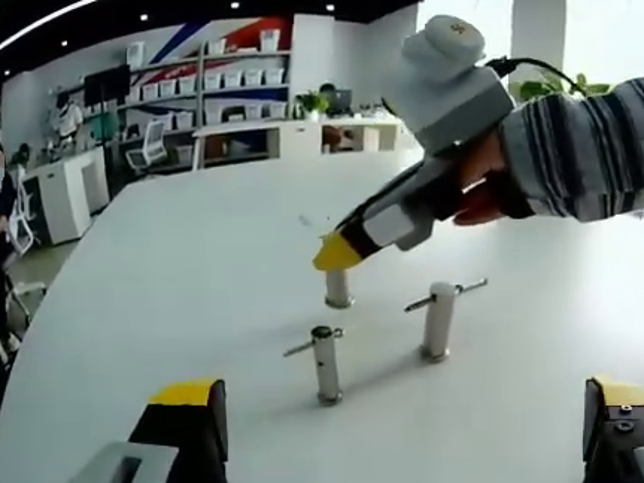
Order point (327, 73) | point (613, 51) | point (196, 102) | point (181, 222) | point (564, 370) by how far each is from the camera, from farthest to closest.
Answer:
1. point (327, 73)
2. point (196, 102)
3. point (613, 51)
4. point (181, 222)
5. point (564, 370)

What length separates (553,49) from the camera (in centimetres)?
170.9

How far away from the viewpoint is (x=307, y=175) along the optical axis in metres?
0.808

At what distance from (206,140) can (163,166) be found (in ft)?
2.418

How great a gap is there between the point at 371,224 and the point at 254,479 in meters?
0.181

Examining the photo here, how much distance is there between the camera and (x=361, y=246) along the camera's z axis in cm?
22.5

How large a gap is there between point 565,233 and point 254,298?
1.691 ft

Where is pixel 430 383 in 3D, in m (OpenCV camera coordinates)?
(0.075, 0.106, 0.206)

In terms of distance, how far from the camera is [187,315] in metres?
0.297

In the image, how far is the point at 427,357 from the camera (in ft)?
0.752

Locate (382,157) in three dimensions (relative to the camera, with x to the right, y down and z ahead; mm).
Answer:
(201, -292, 1049)

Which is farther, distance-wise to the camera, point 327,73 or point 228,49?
point 327,73

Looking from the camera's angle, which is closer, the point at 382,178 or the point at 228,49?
the point at 382,178

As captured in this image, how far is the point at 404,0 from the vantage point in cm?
359.6

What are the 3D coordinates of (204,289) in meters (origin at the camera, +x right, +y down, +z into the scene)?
(-0.135, 0.053, 0.339)

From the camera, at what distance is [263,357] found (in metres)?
0.245

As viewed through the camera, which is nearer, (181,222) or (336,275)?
(336,275)

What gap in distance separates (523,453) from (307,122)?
2.862m

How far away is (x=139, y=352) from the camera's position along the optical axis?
245mm

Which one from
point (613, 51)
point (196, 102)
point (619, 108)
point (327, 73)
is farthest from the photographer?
point (327, 73)

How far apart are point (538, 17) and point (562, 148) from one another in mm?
2974

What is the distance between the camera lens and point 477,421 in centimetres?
16.8

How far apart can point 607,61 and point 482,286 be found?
2614 millimetres
